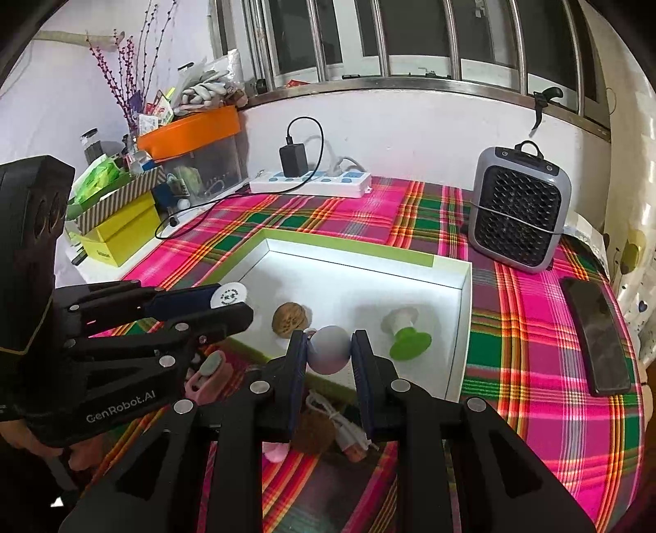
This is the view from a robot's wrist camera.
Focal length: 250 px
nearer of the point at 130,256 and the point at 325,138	The point at 130,256.
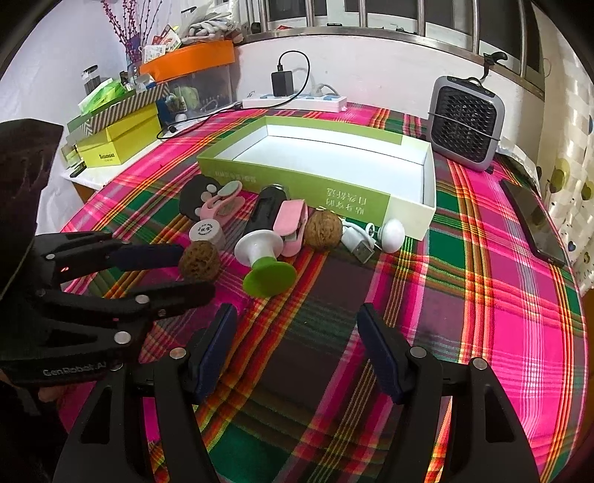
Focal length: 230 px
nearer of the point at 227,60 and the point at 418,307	The point at 418,307.
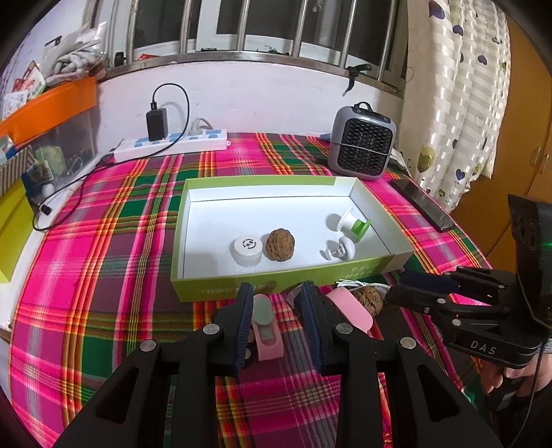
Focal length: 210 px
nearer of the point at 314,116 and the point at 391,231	The point at 391,231.
